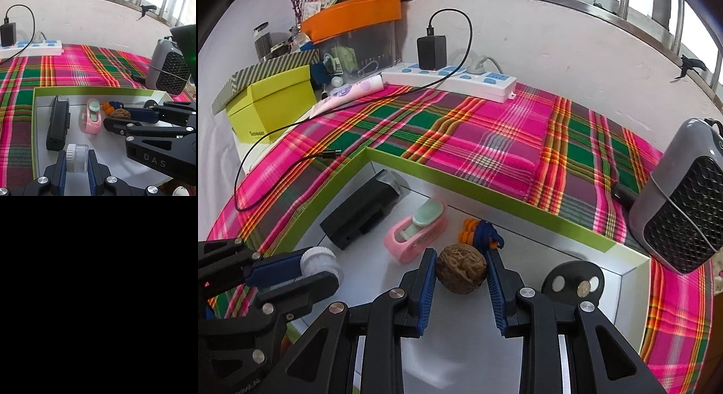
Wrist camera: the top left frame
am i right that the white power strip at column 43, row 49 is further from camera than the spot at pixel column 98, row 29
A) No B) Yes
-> A
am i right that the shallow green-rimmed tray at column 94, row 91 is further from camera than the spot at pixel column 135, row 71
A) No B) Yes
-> A
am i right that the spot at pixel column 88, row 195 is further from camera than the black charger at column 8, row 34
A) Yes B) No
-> B
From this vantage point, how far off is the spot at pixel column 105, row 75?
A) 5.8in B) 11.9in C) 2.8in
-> B
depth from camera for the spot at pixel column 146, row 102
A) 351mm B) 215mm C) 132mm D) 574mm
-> B
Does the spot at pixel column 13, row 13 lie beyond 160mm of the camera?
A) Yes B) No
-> A
